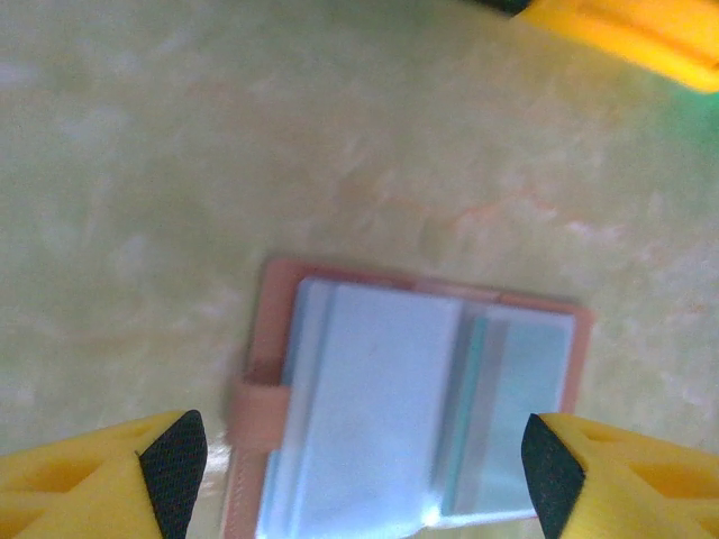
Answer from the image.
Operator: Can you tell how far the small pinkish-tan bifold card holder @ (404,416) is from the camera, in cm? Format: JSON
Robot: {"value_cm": 16.8}
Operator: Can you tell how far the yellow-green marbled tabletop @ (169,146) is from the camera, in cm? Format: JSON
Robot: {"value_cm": 13.9}
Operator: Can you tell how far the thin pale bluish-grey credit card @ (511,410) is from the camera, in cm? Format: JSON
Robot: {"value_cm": 19.3}
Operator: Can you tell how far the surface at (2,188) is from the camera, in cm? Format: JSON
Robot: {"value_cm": 12.3}
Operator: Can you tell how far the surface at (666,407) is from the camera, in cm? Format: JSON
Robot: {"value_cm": 25.5}
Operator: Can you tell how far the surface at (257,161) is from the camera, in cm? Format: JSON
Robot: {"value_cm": 15.1}
